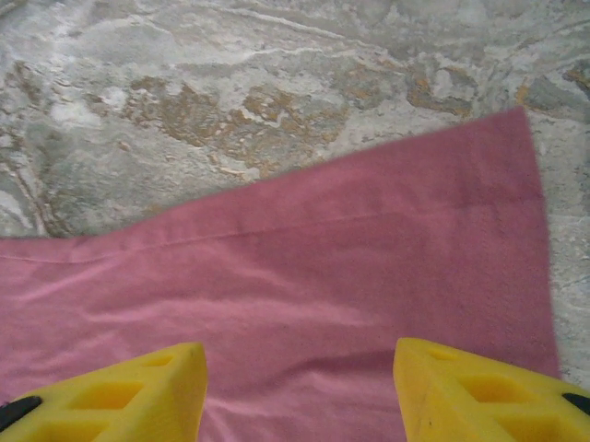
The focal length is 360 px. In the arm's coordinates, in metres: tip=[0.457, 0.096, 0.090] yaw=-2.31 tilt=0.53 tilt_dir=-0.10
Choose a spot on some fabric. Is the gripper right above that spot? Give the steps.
Fabric: pixel (300, 273)
Spot straight below the gripper: (352, 296)
Error right in the image ≈ -0.024 m
Error up in the image ≈ 0.009 m
Image right, in the arm's axes = (cos(yaw), sin(yaw)) = (cos(-2.31), sin(-2.31)) = (-0.674, -0.739)
Image up, in the arm's axes = (-sin(yaw), cos(yaw)) = (0.739, -0.674)
Move = error right · image right + error up · image up = -0.024 · (-0.674, -0.739) + 0.009 · (0.739, -0.674) = (0.023, 0.012) m
New position = tip + move = (0.457, 0.096) + (0.023, 0.012) = (0.480, 0.108) m
Length of the move = √(0.023² + 0.012²) = 0.026 m
Lined up (within 0.02 m)? 0.026 ≥ 0.02, so no
